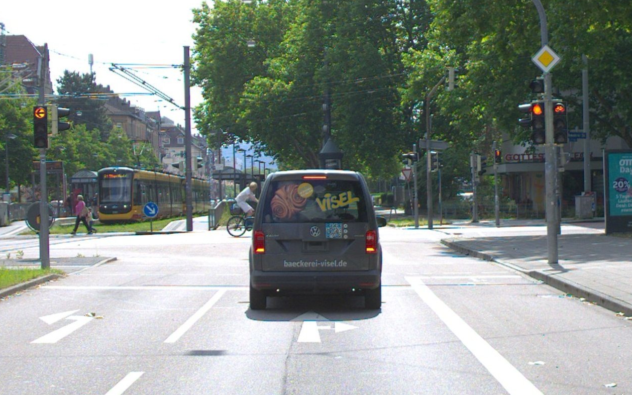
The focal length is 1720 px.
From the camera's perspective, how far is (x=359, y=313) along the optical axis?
22106 mm

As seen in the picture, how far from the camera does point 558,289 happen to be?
1075 inches

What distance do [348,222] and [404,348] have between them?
5095 mm

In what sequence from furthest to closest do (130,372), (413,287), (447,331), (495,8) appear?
(495,8), (413,287), (447,331), (130,372)

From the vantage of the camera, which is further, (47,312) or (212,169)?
(212,169)

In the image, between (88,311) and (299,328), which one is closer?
(299,328)

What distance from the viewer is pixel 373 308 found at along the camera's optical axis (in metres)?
23.0

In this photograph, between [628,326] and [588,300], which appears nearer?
[628,326]

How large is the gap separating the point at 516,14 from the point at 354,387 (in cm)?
4668

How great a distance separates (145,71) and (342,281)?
53.3 meters

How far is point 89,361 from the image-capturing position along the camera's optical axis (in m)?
15.8

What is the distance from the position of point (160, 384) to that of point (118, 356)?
2.61 meters

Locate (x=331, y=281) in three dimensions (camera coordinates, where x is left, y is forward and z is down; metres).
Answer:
(-0.20, 21.89, 1.06)

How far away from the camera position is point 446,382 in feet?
45.9

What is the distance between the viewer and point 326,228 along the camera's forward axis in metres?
22.0

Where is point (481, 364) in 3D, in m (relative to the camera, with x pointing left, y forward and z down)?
(-1.49, 15.48, 1.49)

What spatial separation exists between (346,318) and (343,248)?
1132mm

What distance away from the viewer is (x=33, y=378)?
1437cm

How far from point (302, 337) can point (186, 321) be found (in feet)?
8.84

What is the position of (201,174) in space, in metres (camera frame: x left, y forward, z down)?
(4.96, 74.60, -0.98)

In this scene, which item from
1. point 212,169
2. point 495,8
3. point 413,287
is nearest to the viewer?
point 413,287

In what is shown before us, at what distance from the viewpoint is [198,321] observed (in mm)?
20581

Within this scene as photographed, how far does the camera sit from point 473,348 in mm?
17050
